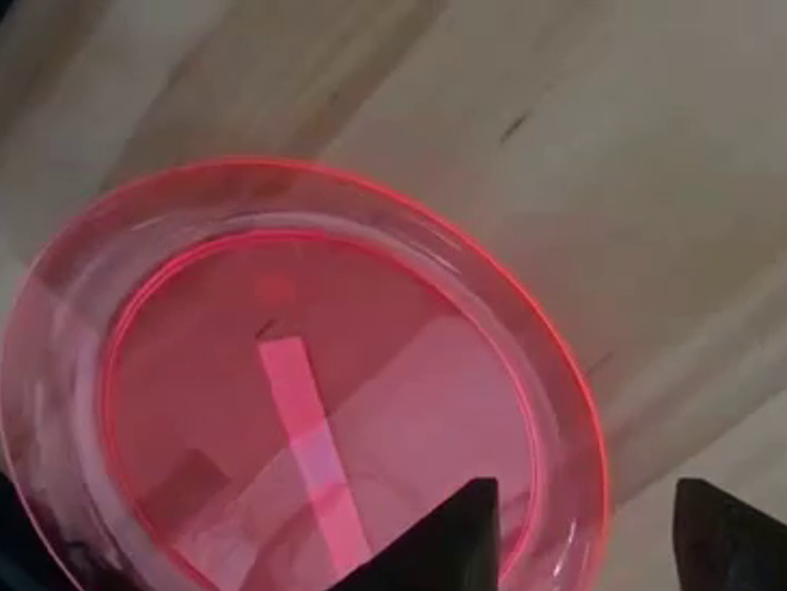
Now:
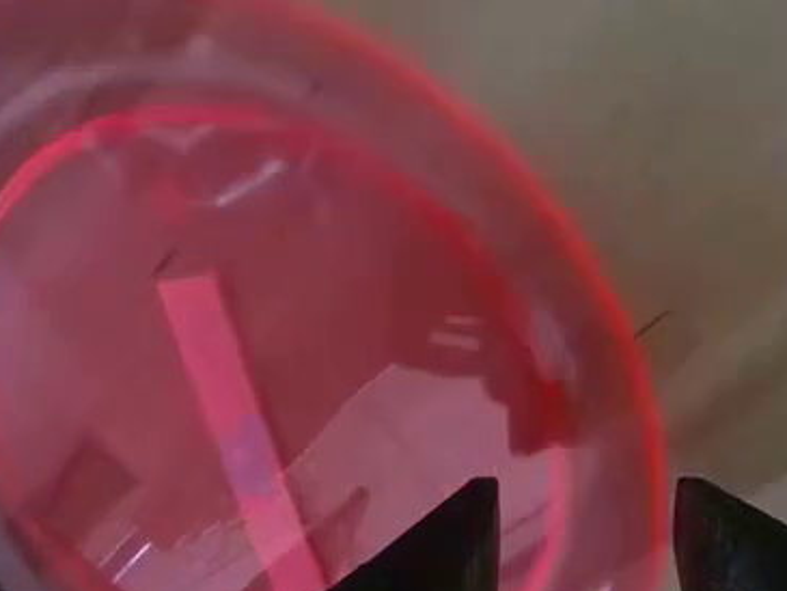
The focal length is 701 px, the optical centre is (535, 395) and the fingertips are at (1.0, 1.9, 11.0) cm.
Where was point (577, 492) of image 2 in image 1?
[553, 472]
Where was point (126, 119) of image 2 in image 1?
[237, 239]
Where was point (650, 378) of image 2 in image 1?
[597, 402]
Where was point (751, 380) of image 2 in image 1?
[671, 391]
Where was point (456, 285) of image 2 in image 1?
[473, 346]
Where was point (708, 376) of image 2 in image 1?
[639, 394]
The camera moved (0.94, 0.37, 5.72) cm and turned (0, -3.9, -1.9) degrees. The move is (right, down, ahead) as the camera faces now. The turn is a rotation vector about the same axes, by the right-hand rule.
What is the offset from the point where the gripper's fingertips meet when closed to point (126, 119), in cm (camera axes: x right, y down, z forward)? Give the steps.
Match in image 1: (237, 239)
Lens distortion: small
Without the rotation = (237, 239) rotated by (0, 3.9, 1.9) degrees = (297, 234)
Parallax in x = 297 − 126 = 171 px
Pixels from centre = 297 − 535 = -238 px
Depth = (focal length × move right − pixels from centre × move ahead) ÷ parallax = (701 × 0.94 − (-238) × 5.72) ÷ 171 = (658.94 − (-1361.36)) ÷ 171 = 2020.3 ÷ 171 = 11.8 cm
Right of the camera = (x − centre x) × depth ÷ focal length = (126 − 535) × 11.8 ÷ 701 = -6.9 cm
Down from the camera = (y − centre y) × depth ÷ focal length = (119 − 395) × 11.8 ÷ 701 = -4.6 cm
Offset = (right, down, depth) − fingertips = (-6.9, -4.6, 11.8) − (1.0, 1.9, 11.0) = (-7.9, -6.5, 0.8) cm
Would the fingertips close on that exact spot? no
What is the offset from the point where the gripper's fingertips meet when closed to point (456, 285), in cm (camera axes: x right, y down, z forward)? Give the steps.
Match in image 1: (473, 346)
Lens distortion: small
Without the rotation = (473, 346) rotated by (0, 3.9, 1.9) degrees = (523, 345)
Parallax in x = 523 − 456 = 67 px
Pixels from centre = 523 − 535 = -12 px
Depth = (focal length × move right − pixels from centre × move ahead) ÷ parallax = (701 × 0.94 − (-12) × 5.72) ÷ 67 = (658.94 − (-68.64)) ÷ 67 = 727.58 ÷ 67 = 10.9 cm
Right of the camera = (x − centre x) × depth ÷ focal length = (456 − 535) × 10.9 ÷ 701 = -1.2 cm
Down from the camera = (y − centre y) × depth ÷ focal length = (285 − 395) × 10.9 ÷ 701 = -1.7 cm
Offset = (right, down, depth) − fingertips = (-1.2, -1.7, 10.9) − (1.0, 1.9, 11.0) = (-2.2, -3.6, -0.1) cm
Would the fingertips close on that exact spot? no
